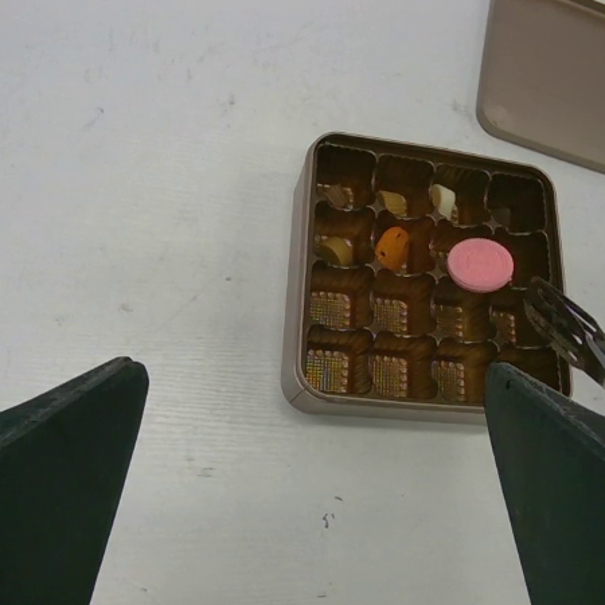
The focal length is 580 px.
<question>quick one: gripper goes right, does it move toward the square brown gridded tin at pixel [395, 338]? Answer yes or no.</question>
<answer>Yes</answer>
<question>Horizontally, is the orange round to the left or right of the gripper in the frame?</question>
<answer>Right</answer>
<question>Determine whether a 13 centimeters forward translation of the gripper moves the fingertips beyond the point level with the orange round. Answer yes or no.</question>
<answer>No</answer>
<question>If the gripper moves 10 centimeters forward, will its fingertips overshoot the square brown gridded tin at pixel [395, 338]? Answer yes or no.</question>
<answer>No</answer>
